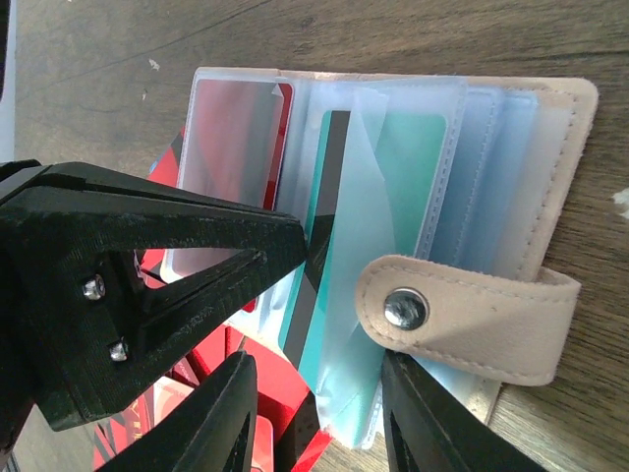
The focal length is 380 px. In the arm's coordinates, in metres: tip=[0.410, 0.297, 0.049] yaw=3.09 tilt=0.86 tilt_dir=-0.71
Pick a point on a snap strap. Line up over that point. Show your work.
Snap strap: pixel (463, 310)
Spot straight below the gripper: (341, 366)
Offset right in the picture ≈ 0.033 m
Offset up in the picture ≈ 0.018 m
Picture right, in the arm's axes = (cos(yaw), sin(yaw)) = (cos(3.09), sin(3.09)) = (-0.999, 0.052)
Picture up, in the arm's axes = (-sin(yaw), cos(yaw)) = (-0.052, -0.999)
Move = offset right × picture right + offset up × picture up = 0.033 × (-0.999, 0.052) + 0.018 × (-0.052, -0.999) = (-0.034, -0.016) m
Target = tip + move = (0.410, 0.297) + (-0.034, -0.016) = (0.376, 0.281) m
Distance to move = √((-0.034)² + (-0.016)²) = 0.038 m
Lined up before the move (within 0.02 m)? 0.038 ≥ 0.02, so no
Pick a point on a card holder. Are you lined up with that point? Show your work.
Card holder: pixel (550, 177)
Spot straight below the gripper: (341, 366)
Offset right in the picture ≈ 0.047 m
Offset up in the picture ≈ 0.045 m
Picture right, in the arm's axes = (cos(yaw), sin(yaw)) = (cos(3.09), sin(3.09)) = (-0.999, 0.052)
Picture up, in the arm's axes = (-sin(yaw), cos(yaw)) = (-0.052, -0.999)
Move = offset right × picture right + offset up × picture up = 0.047 × (-0.999, 0.052) + 0.045 × (-0.052, -0.999) = (-0.049, -0.043) m
Target = tip + move = (0.410, 0.297) + (-0.049, -0.043) = (0.361, 0.254) m
Distance to move = √((-0.049)² + (-0.043)²) = 0.065 m
Lined up (within 0.02 m)? 0.065 ≥ 0.02, so no
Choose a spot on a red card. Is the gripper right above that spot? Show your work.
Red card: pixel (236, 138)
Spot straight below the gripper: (341, 366)
Offset right in the picture ≈ -0.063 m
Offset up in the picture ≈ 0.076 m
Picture right, in the arm's axes = (cos(yaw), sin(yaw)) = (cos(3.09), sin(3.09)) = (-0.999, 0.052)
Picture up, in the arm's axes = (-sin(yaw), cos(yaw)) = (-0.052, -0.999)
Move = offset right × picture right + offset up × picture up = -0.063 × (-0.999, 0.052) + 0.076 × (-0.052, -0.999) = (0.059, -0.079) m
Target = tip + move = (0.410, 0.297) + (0.059, -0.079) = (0.469, 0.218) m
Distance to move = √(0.059² + (-0.079)²) = 0.099 m
Lined up (within 0.02 m)? 0.099 ≥ 0.02, so no
